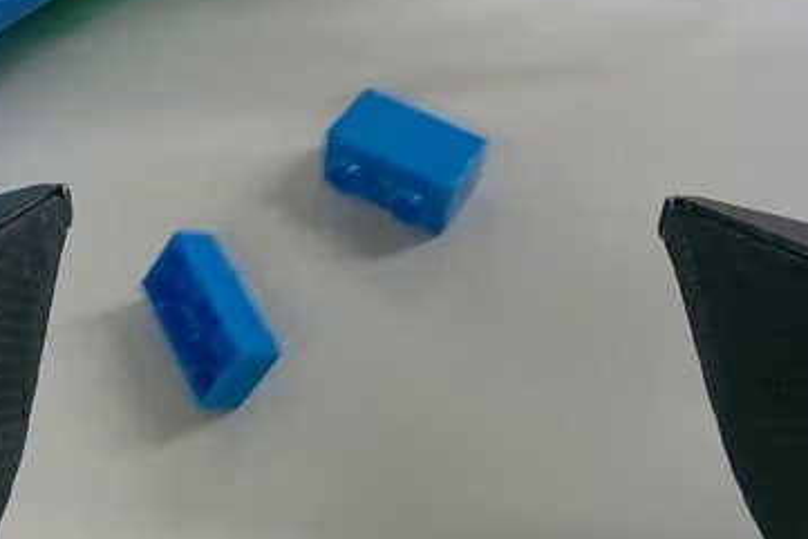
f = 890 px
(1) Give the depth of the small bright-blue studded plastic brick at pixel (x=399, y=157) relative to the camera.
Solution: 19.4 centimetres
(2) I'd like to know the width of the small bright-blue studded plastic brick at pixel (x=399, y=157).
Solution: 3.3 centimetres
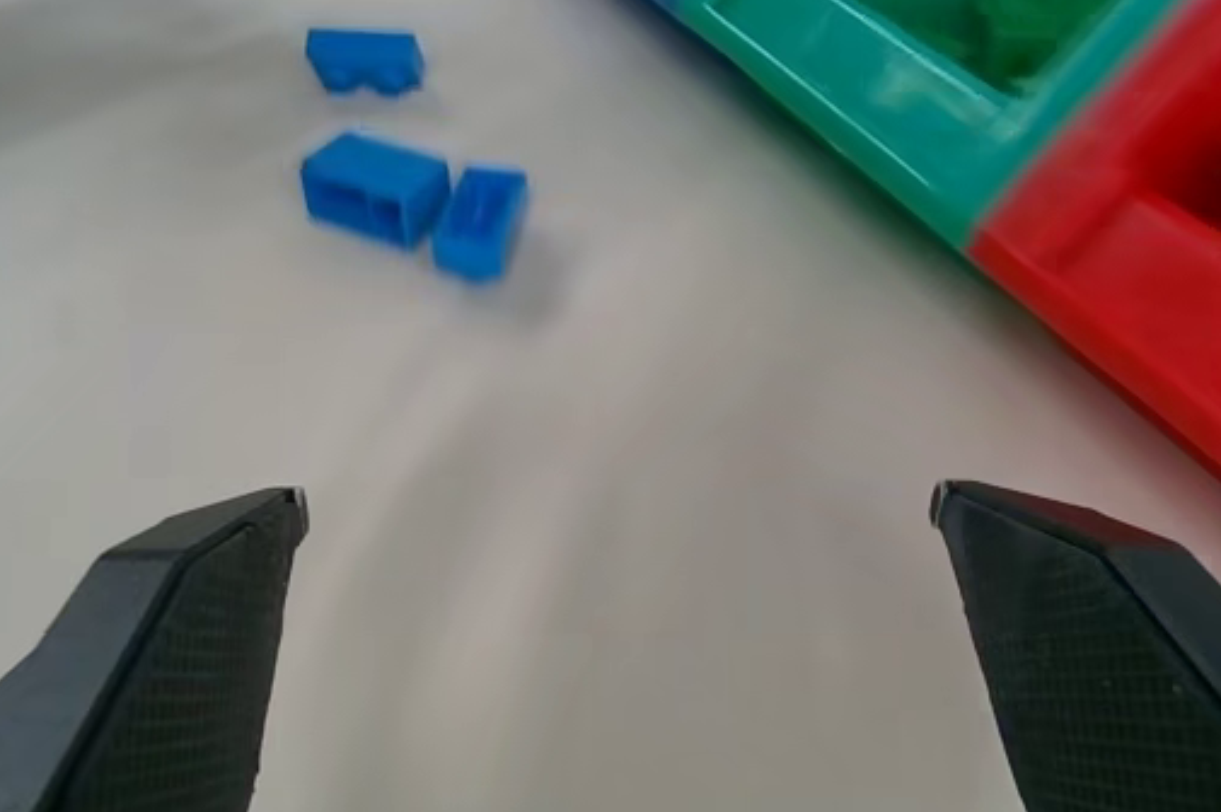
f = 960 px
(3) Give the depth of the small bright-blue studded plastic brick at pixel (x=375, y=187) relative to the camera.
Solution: 21.6 centimetres
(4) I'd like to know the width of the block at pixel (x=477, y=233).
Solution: 1.7 centimetres
